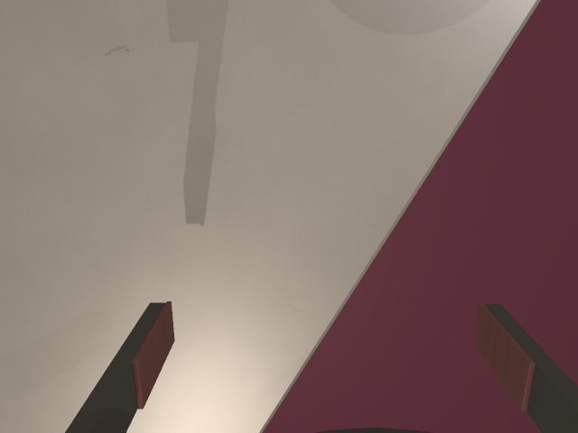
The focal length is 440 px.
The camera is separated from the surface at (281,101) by 15cm.
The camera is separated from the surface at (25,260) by 16cm.
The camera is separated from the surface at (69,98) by 14cm.
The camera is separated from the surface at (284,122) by 15cm.
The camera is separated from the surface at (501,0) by 14cm.
